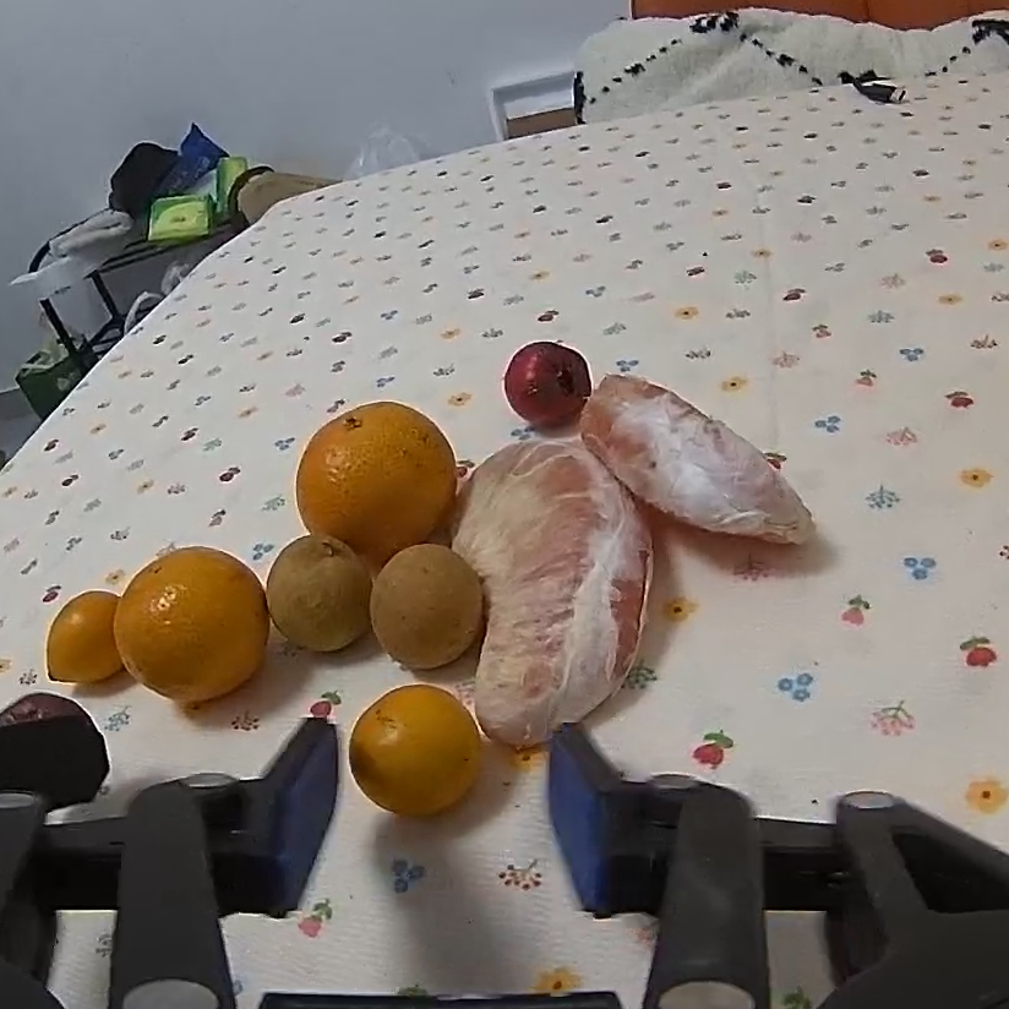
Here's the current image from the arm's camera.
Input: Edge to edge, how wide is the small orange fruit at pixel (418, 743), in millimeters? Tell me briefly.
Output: Approximately 25 mm.
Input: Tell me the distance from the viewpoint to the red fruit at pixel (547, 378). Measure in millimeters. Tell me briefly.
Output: About 253 mm.
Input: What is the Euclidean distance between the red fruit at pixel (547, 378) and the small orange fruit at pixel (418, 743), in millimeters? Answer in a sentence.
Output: The distance is about 125 mm.
